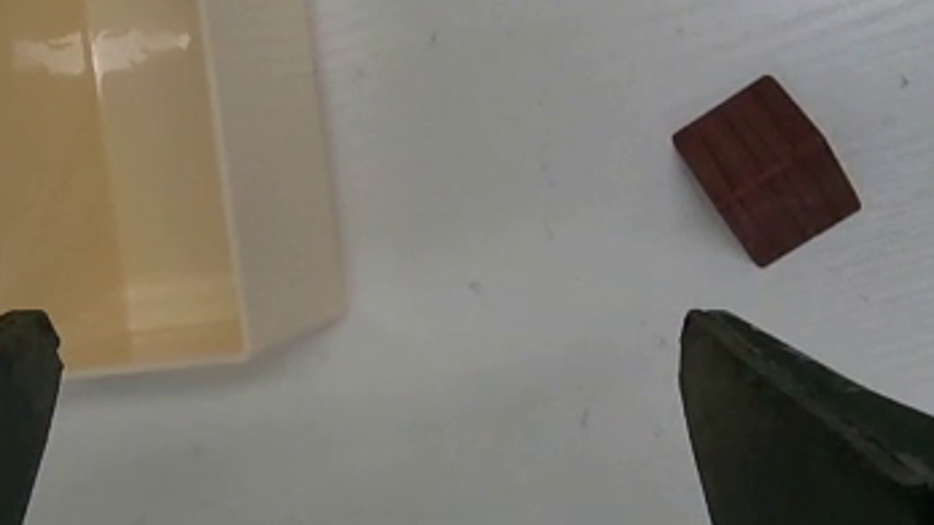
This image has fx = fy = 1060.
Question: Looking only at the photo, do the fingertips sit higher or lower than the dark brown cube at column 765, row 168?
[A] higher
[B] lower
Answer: B

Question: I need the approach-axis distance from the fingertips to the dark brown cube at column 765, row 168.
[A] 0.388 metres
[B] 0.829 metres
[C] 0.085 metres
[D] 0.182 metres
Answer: C

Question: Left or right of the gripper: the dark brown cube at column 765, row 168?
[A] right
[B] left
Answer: A

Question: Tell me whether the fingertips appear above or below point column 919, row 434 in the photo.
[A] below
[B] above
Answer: B

